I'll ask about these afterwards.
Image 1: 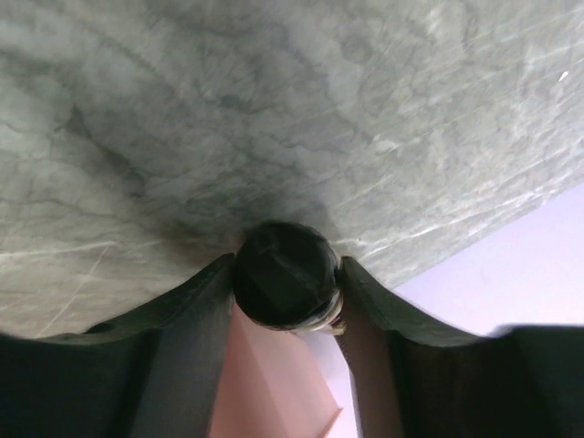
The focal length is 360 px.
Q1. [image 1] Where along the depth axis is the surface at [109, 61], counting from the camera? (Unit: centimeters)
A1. roughly 6.5 cm

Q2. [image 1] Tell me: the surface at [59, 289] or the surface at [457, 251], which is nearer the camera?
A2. the surface at [59, 289]

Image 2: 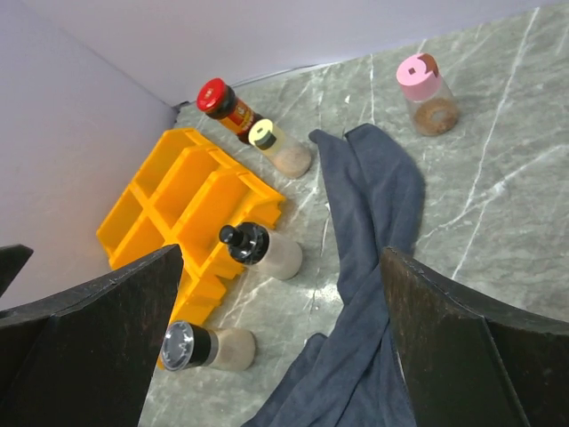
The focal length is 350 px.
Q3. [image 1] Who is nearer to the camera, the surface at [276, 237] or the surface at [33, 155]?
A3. the surface at [33, 155]

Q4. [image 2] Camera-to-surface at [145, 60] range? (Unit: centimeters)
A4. roughly 80.0 cm

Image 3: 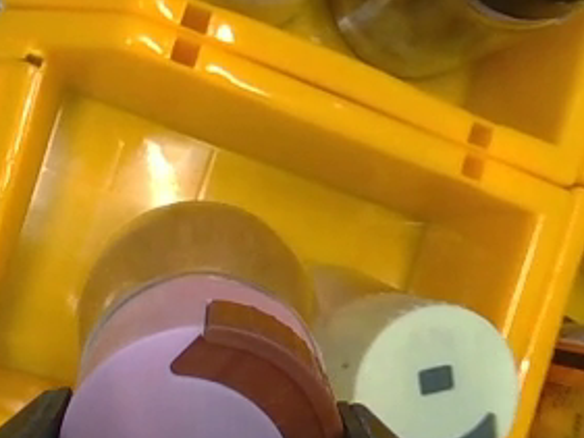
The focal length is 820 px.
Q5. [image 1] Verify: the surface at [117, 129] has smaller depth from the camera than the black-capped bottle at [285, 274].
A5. yes

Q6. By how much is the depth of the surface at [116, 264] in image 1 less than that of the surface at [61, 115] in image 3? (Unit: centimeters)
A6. 15.9 cm

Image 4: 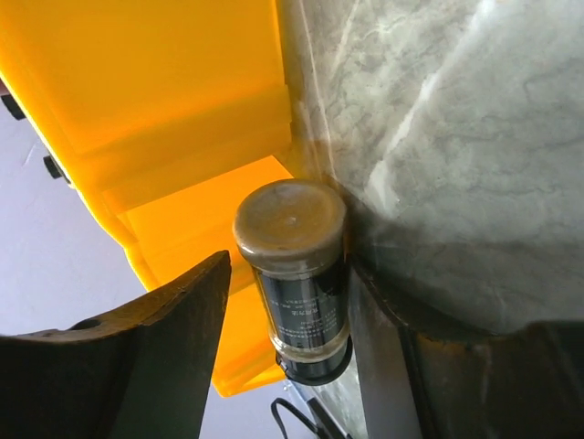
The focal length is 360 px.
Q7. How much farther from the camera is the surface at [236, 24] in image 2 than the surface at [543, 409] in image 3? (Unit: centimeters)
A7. 39.6 cm

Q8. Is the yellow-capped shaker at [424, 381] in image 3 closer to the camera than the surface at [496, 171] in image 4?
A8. no

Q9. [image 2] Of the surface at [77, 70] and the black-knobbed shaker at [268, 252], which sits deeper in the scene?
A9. the surface at [77, 70]

